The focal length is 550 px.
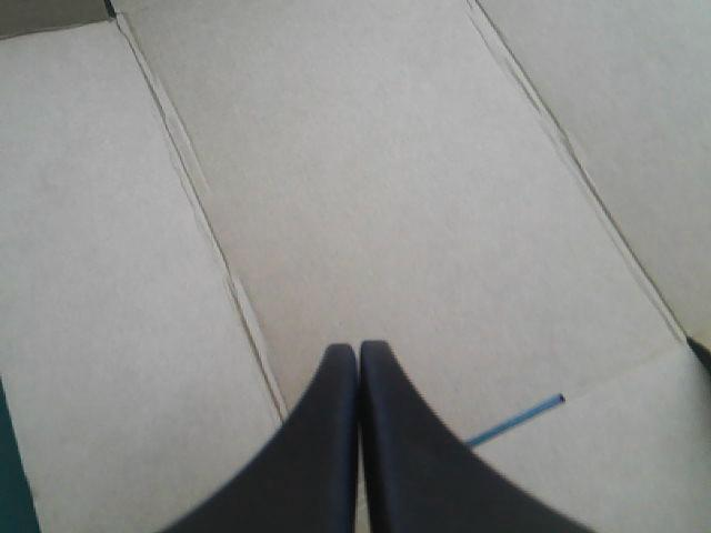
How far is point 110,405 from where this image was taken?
0.825 feet

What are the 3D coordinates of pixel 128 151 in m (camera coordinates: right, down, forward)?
(-0.112, -0.044, 0.277)

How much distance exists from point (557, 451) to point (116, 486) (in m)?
0.194

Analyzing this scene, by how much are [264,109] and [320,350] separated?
0.416ft

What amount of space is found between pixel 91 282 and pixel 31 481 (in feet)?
0.298

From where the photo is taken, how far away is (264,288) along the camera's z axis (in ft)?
0.860

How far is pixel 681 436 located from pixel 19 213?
326 millimetres

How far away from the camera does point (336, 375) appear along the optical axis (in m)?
0.099

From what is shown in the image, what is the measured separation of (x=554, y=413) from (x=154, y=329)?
0.186m

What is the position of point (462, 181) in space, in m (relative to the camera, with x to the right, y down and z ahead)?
(0.055, -0.029, 0.274)

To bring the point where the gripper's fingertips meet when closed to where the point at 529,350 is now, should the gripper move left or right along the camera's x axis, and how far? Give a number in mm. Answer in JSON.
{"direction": "right", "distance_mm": 80}

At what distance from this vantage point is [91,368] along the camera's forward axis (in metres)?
0.255

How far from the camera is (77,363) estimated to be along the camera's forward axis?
0.256 metres

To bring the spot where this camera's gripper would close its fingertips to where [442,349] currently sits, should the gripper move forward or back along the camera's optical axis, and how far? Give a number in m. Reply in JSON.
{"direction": "forward", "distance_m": 0.134}

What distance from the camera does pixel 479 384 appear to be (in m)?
0.251

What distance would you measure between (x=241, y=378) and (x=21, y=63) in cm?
20.5

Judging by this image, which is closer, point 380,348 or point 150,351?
point 380,348

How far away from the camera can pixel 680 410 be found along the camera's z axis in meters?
0.243

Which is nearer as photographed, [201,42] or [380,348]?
[380,348]

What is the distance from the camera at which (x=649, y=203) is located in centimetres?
27.3

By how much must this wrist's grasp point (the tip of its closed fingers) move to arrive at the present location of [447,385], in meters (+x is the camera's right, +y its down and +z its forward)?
(0.042, 0.036, 0.131)

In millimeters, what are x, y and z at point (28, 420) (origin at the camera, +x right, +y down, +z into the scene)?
(-147, 83, 253)

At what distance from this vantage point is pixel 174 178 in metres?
0.273

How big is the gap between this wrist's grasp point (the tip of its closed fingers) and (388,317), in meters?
0.139
